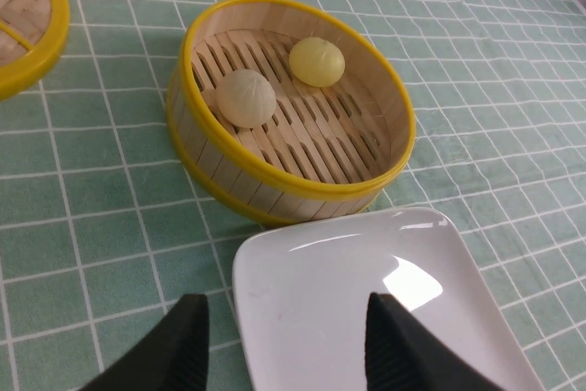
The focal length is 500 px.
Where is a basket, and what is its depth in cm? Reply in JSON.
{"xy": [287, 157], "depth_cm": 43.9}
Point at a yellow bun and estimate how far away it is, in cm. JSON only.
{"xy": [317, 60], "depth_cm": 47.2}
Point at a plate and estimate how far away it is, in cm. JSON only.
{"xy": [312, 267], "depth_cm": 41.1}
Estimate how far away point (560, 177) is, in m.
0.63
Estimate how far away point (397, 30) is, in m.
0.68
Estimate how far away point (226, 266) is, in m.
0.39
